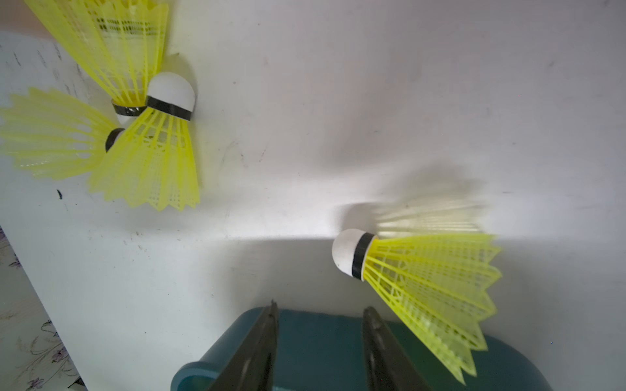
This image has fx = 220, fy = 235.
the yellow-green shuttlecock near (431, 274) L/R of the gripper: right
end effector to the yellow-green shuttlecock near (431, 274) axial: 15 millimeters
